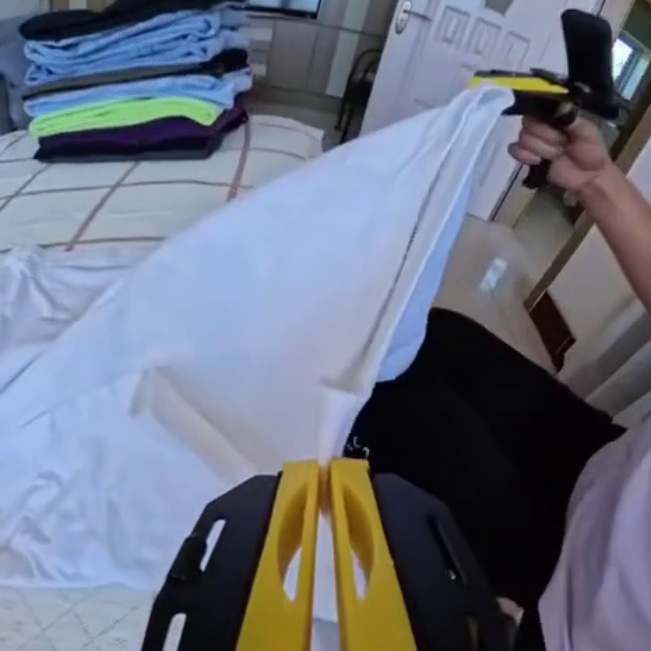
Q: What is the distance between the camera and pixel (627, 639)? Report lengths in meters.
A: around 0.171 meters
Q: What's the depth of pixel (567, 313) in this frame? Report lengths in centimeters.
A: around 135.5 centimeters
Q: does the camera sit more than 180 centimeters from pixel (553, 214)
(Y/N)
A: Y
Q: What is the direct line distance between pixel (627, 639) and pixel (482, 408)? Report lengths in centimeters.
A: around 27.7 centimeters
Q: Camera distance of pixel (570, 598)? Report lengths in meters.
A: around 0.233 meters
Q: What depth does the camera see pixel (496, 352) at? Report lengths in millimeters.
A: around 472 millimeters
